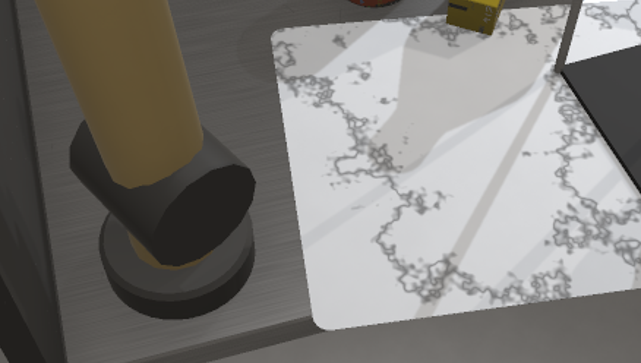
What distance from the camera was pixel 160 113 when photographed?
56.3 cm

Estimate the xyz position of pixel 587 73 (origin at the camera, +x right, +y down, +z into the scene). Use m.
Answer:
(0.238, -0.096, 0.847)

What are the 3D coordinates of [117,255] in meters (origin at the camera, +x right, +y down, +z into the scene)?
(-0.143, 0.053, 0.702)

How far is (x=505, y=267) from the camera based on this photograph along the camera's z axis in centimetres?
73.4

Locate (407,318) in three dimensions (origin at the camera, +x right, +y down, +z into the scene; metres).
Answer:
(0.064, 0.101, 0.708)

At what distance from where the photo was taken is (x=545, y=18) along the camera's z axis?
89.8 centimetres

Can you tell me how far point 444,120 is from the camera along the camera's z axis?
822mm

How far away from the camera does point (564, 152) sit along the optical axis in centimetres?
80.1

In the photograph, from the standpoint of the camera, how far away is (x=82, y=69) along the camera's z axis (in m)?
0.524

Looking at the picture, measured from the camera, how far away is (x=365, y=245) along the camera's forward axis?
747mm

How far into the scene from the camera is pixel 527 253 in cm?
74.1

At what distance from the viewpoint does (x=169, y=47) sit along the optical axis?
540mm
